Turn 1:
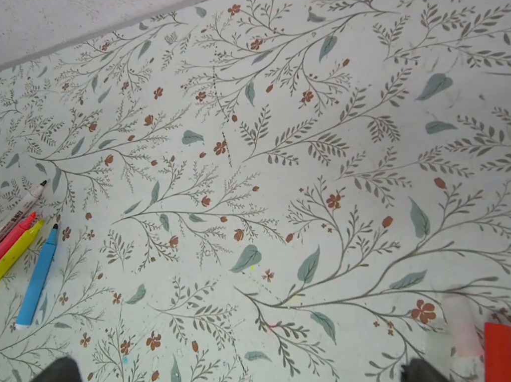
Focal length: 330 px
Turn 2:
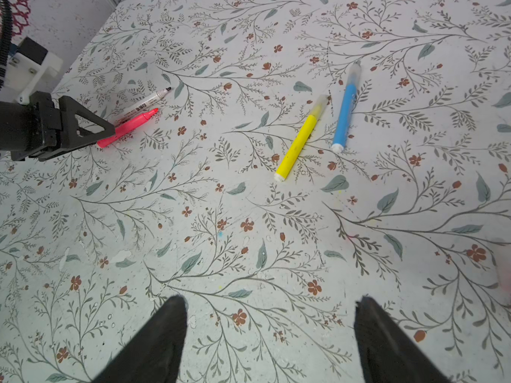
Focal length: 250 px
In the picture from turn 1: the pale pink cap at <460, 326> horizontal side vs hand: Right
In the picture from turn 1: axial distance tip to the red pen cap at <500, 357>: 3.1 in
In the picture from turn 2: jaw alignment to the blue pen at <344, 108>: Right by 4.0 in and up by 0.0 in
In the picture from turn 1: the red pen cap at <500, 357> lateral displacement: Right by 6.5 in
